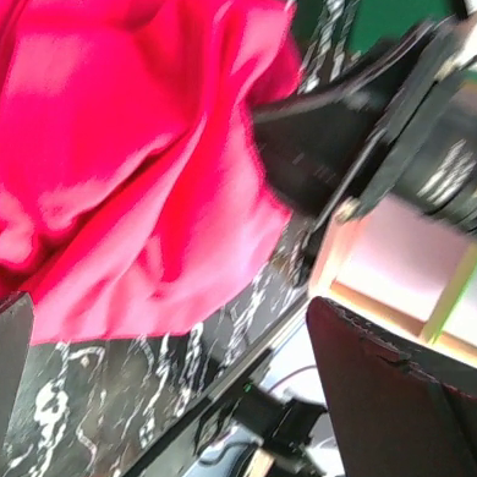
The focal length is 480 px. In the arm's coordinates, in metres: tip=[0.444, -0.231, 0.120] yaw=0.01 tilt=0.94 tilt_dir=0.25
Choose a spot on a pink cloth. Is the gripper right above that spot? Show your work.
Pink cloth: at (116, 66)
Where the gripper would land: (10, 217)
Error right in the picture ~ 0.057 m
Error up in the picture ~ 0.044 m
Picture right, in the arm's axes = (cos(yaw), sin(yaw)) = (cos(0.01), sin(0.01)) = (1.000, 0.010)
Picture up, in the arm's axes = (-sin(yaw), cos(yaw)) = (-0.010, 1.000)
Move = error right * picture right + error up * picture up = 0.057 * (1.000, 0.010) + 0.044 * (-0.010, 1.000) = (0.057, 0.045) m
New position = tip + move = (0.444, -0.231) + (0.057, 0.045) = (0.501, -0.186) m
Distance to move = sqrt(0.057**2 + 0.045**2) = 0.073 m
Lined up (within 0.02 m)? 0.073 >= 0.02, so no
